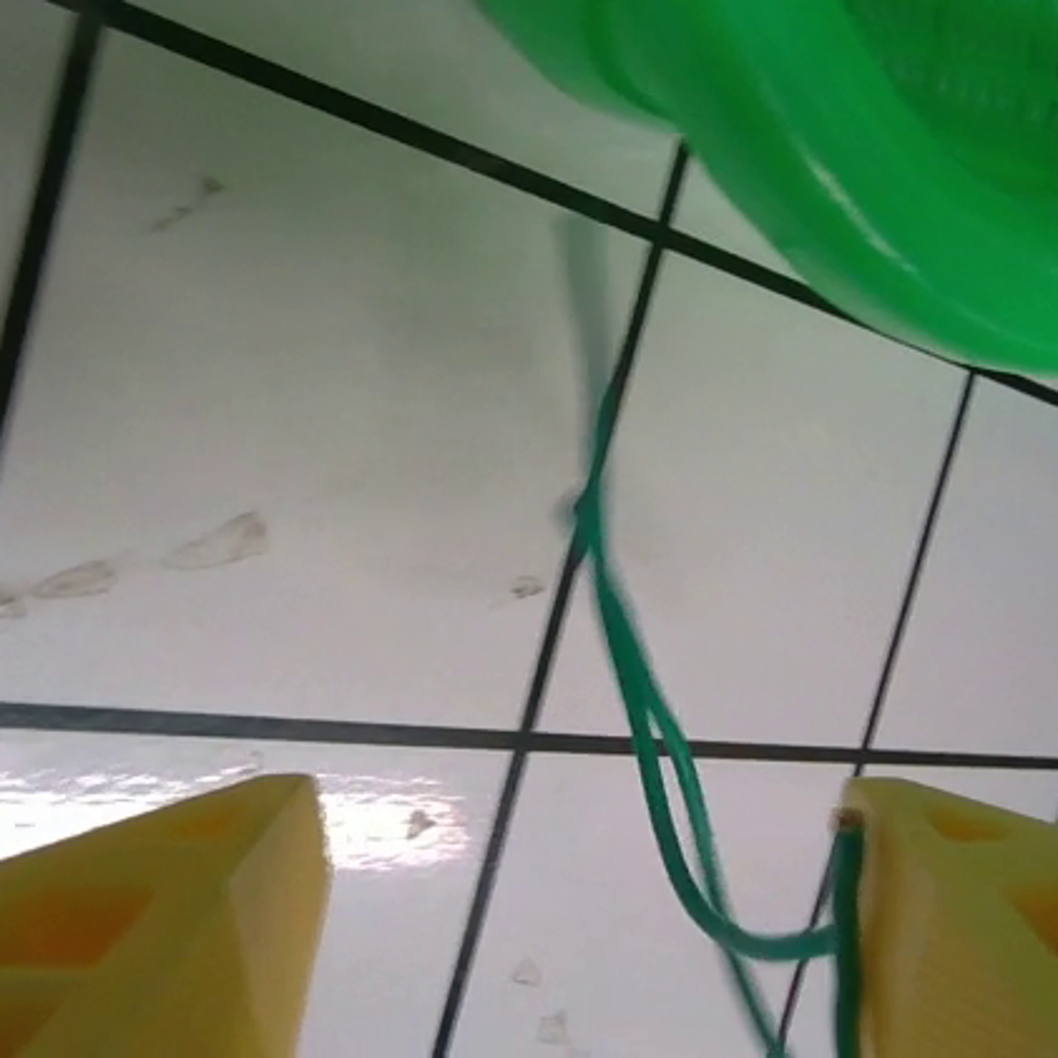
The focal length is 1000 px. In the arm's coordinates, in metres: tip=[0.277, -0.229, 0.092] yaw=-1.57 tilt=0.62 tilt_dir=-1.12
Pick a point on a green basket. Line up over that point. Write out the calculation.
Green basket: at (1039, 101)
Going straight down, the gripper lands at: (300, 584)
Gap right in the image: about 0.177 m
Gap up in the image: about 0.088 m
Image right, in the arm's axes = (cos(yaw), sin(yaw)) = (cos(-1.57), sin(-1.57)) = (0.001, -1.000)
Image up, in the arm's axes = (-sin(yaw), cos(yaw)) = (1.000, 0.001)
Move = gap right * image right + gap up * image up = 0.177 * (0.001, -1.000) + 0.088 * (1.000, 0.001) = (0.088, -0.177) m
New position = tip + move = (0.277, -0.229) + (0.088, -0.177) = (0.365, -0.406) m
Length of the move = sqrt(0.088^2 + (-0.177)^2) = 0.198 m
Already lined up (within 0.02 m)? 0.198 >= 0.02, so no
